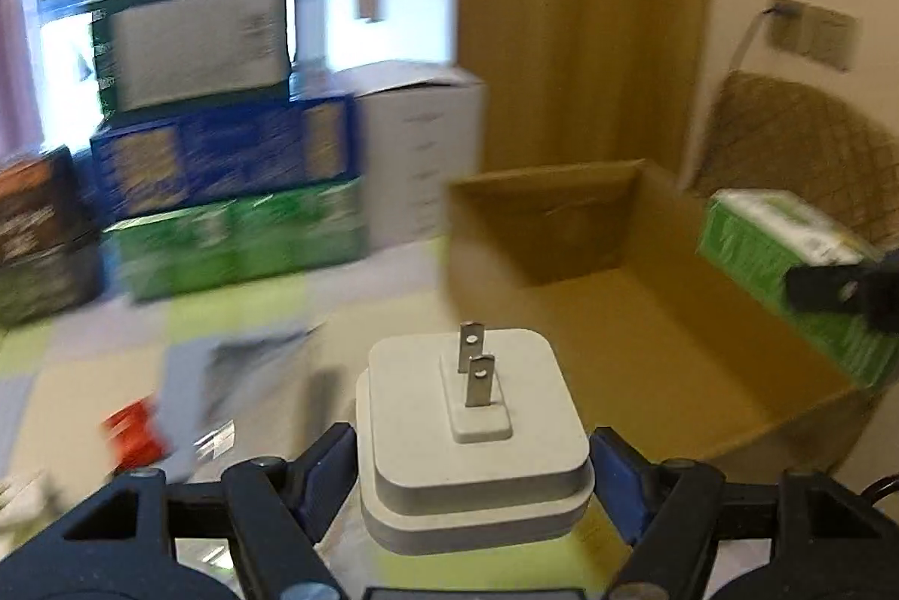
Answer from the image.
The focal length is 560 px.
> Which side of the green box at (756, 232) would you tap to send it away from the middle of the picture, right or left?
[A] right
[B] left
B
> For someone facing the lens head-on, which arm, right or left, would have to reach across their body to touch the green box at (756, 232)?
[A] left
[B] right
B
